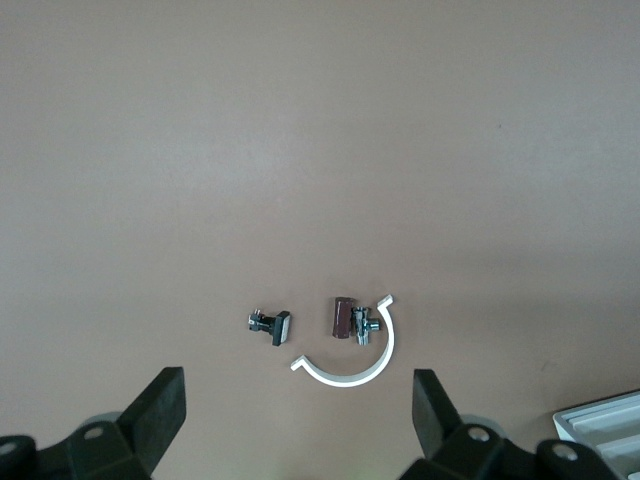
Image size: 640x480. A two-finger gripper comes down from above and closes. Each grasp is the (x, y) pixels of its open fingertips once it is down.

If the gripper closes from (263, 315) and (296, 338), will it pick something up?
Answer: No

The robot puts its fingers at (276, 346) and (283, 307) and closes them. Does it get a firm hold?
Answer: Yes

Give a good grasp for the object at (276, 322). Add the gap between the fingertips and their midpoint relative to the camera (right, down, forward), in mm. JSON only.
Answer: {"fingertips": [[250, 335], [298, 319]], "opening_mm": 84, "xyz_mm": [-80, 136, 635]}

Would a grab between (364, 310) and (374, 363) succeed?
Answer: No

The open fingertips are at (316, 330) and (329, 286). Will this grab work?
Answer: No

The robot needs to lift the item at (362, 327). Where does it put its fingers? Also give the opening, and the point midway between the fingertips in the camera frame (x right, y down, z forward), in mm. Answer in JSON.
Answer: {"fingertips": [[346, 341], [362, 299]], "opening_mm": 76, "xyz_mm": [50, 123, 623]}

